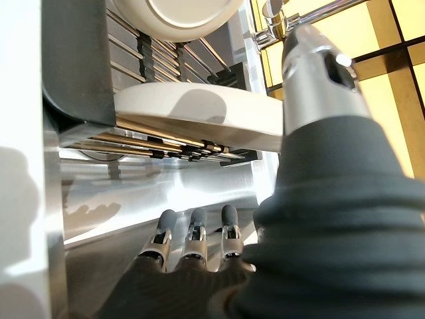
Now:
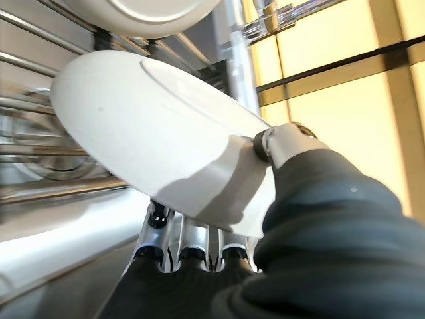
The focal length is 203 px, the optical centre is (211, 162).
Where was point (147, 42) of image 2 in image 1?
[175, 46]
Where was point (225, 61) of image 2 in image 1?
[239, 64]
